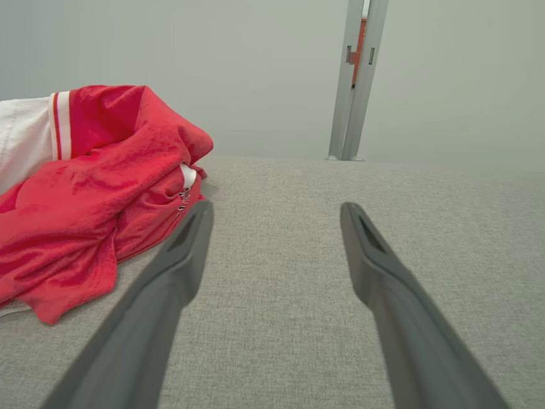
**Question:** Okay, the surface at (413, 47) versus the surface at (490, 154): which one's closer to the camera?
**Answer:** The surface at (413, 47).

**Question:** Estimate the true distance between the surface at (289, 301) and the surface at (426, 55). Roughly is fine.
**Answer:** 0.67 m.

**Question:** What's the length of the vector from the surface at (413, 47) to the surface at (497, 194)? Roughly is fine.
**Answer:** 0.43 m.

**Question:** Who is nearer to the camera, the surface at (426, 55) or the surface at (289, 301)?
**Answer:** The surface at (289, 301).

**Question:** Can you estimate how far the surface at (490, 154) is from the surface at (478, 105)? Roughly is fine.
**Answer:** 0.14 m.

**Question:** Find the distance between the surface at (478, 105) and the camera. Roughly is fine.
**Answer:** 0.73 m.

